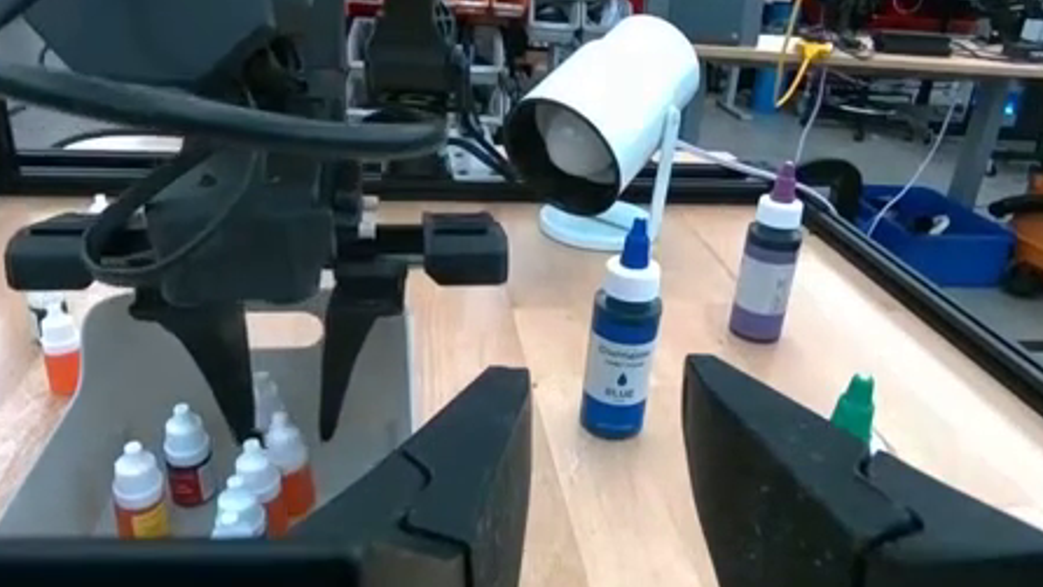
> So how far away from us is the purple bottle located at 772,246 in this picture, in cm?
approx. 45.5cm
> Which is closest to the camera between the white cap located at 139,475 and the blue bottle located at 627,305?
the white cap
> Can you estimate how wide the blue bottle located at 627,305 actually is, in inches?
approx. 1.2in
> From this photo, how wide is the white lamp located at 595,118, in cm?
approx. 11.9cm
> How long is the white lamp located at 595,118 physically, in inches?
approx. 6.9in
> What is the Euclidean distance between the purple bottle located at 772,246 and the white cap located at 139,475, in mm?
approx. 350mm
